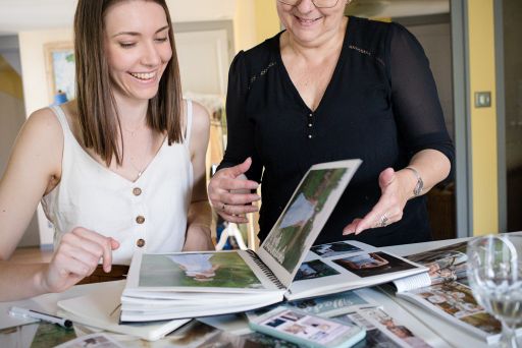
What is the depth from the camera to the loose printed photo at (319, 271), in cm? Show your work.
Edges: (293, 279), (339, 272)
True span across the line of sight ≈ 8.5 cm
Span in pixels = √((339 − 293)² + (279 − 272)²) = 47 px
Focal length ≈ 540 px
Depth = focal length × true span / span in pixels = 540 × 8.5 / 47 = 97.7 cm
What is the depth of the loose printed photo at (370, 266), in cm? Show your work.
Edges: (332, 260), (418, 267)
True span across the line of sight ≈ 16.0 cm
Span in pixels = √((418 − 332)² + (267 − 260)²) = 86 px
Depth = focal length × true span / span in pixels = 540 × 16.0 / 86 = 100.5 cm
